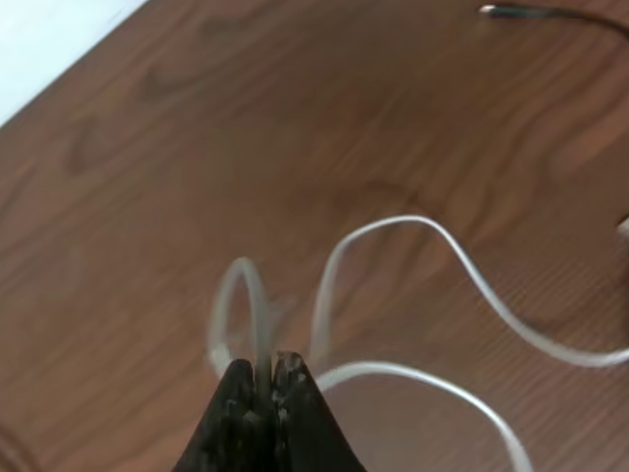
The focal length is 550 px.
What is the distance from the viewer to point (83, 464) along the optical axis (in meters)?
0.400

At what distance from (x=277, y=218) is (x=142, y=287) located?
0.121m

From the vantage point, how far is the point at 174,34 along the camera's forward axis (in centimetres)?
47.0

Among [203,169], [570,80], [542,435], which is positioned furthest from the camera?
[203,169]

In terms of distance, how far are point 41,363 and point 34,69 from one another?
0.845ft

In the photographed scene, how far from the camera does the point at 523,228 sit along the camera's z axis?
37.0 cm

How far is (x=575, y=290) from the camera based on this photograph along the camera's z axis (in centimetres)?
35.5

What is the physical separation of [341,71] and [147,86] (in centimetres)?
17.2

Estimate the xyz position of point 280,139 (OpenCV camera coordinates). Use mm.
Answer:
(-27, -76, 425)

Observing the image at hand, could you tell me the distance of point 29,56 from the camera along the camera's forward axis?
17.59 inches

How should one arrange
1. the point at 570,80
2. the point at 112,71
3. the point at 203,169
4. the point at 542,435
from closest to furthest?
1. the point at 542,435
2. the point at 570,80
3. the point at 203,169
4. the point at 112,71

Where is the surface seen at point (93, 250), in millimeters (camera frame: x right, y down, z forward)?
(-184, 12, 439)

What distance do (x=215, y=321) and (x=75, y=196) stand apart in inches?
6.83

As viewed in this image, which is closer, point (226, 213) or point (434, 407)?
point (434, 407)

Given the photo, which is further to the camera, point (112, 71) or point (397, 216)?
point (112, 71)

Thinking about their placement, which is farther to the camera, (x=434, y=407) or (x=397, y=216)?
(x=397, y=216)

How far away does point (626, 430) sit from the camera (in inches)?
13.13

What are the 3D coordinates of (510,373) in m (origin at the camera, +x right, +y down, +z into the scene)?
(0.118, 0.083, 0.353)

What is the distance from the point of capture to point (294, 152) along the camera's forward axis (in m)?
0.420

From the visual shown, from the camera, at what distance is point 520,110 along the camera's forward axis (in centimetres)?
38.9

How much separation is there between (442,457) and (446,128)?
0.217 m

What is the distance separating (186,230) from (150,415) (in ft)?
0.463

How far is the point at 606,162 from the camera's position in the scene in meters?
0.368
